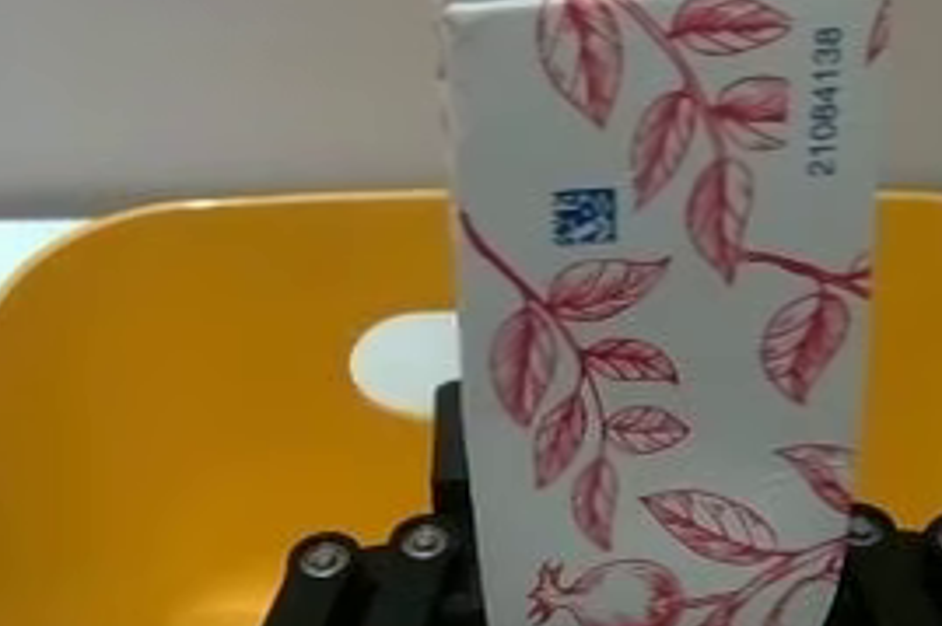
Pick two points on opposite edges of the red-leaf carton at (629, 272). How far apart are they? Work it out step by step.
Real size ~ 3.4 cm
Opposite edges: (461, 287), (872, 251)
Apparent size = sqrt((872 - 461)**2 + (287 - 251)**2) = 413 px
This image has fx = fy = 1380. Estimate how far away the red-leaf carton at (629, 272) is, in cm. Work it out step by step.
Depth = focal length * real size / apparent size = 1380 * 3.4 / 413 = 11.4 cm
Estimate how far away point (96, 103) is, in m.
0.40
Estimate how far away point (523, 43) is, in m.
0.10
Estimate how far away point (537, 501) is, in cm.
12.6
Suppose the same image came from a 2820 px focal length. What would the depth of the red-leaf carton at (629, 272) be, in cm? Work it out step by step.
Depth = focal length * real size / apparent size = 2820 * 3.4 / 413 = 23.2 cm
